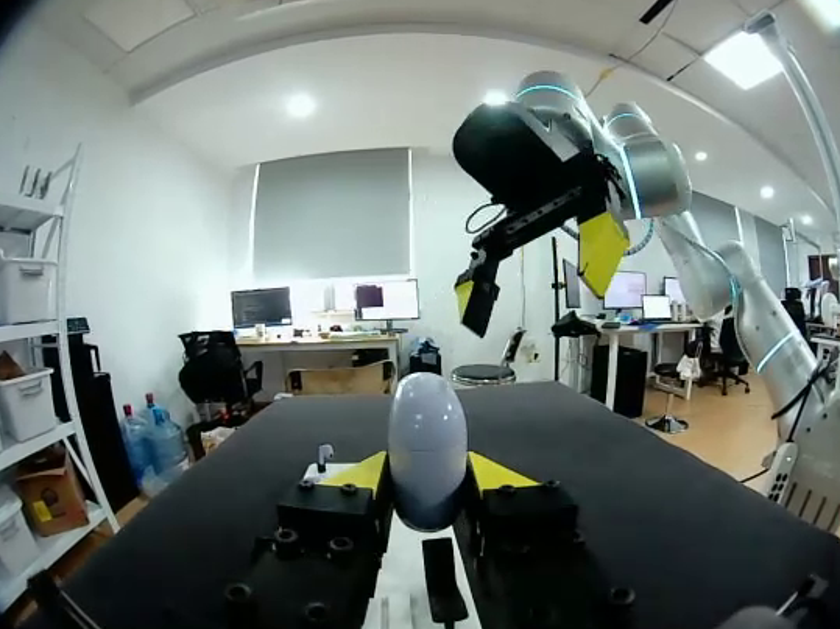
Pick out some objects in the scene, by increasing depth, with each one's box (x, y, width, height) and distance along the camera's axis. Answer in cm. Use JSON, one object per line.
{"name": "black office chair", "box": [450, 329, 75, 57], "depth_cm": 176.6}
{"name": "computer monitor", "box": [563, 260, 18, 50], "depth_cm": 228.2}
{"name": "computer monitor", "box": [642, 294, 30, 27], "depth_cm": 241.4}
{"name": "computer monitor", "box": [231, 286, 62, 43], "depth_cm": 254.3}
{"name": "computer monitor", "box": [603, 271, 44, 39], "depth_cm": 257.5}
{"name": "computer monitor", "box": [355, 279, 64, 42], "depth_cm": 261.5}
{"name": "gray roller blind", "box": [252, 148, 158, 137], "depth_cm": 276.0}
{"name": "computer monitor", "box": [662, 277, 25, 27], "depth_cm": 289.1}

